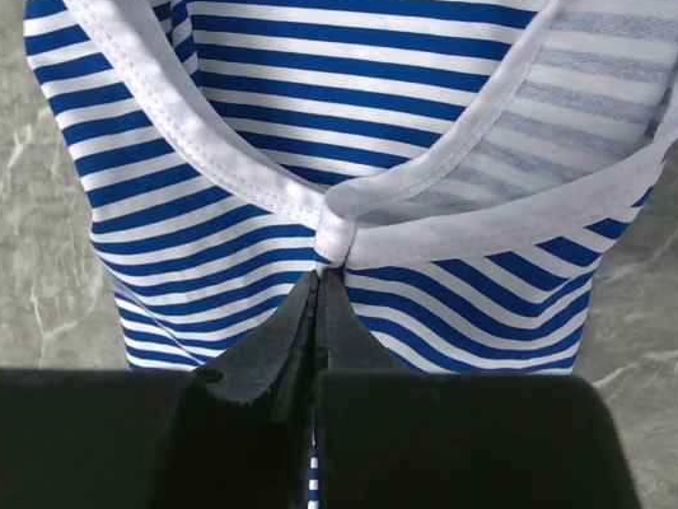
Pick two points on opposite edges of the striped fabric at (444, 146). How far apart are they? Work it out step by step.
Actual size: about 17.8 cm
Endpoints: (68, 146), (667, 146)
Apparent size = 667 - 68 = 599 px
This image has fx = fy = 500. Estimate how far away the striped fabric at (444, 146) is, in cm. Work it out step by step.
Distance = focal length * actual size / apparent size = 500 * 17.8 / 599 = 14.9 cm
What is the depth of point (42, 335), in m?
0.263
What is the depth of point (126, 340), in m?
0.217
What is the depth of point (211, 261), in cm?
17.9
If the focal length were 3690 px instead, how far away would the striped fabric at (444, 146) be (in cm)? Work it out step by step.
Distance = focal length * actual size / apparent size = 3690 * 17.8 / 599 = 109.7 cm
